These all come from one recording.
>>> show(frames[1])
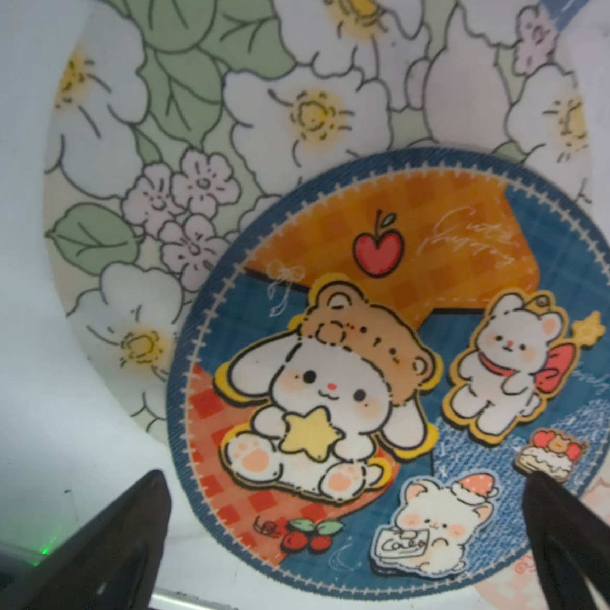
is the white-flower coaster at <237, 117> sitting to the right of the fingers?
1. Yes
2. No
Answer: 2.
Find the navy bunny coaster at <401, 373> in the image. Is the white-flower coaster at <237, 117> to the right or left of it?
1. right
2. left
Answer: 2.
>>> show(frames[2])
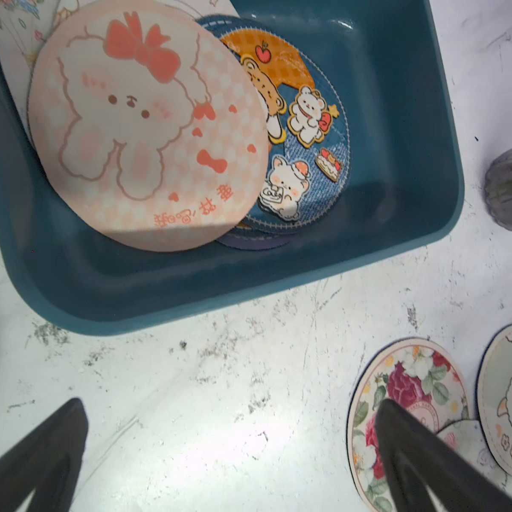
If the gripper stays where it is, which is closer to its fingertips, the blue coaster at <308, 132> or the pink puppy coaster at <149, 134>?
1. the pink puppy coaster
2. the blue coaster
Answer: 1.
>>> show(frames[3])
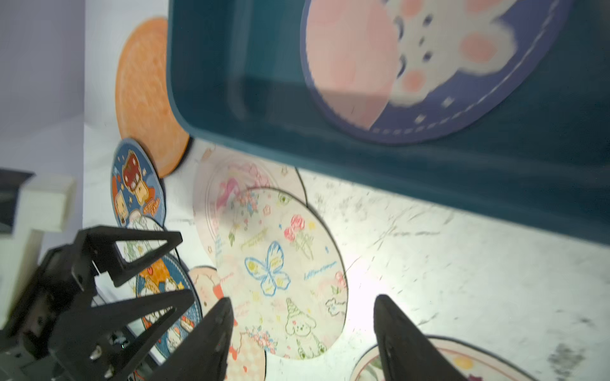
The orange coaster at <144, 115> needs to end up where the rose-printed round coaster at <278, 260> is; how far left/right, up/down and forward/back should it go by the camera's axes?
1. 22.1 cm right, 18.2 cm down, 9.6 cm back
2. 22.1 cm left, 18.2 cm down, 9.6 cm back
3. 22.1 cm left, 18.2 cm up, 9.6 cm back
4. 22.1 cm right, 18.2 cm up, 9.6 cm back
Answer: 1.
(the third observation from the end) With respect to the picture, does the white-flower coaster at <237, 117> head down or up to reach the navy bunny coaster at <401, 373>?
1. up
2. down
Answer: 2.
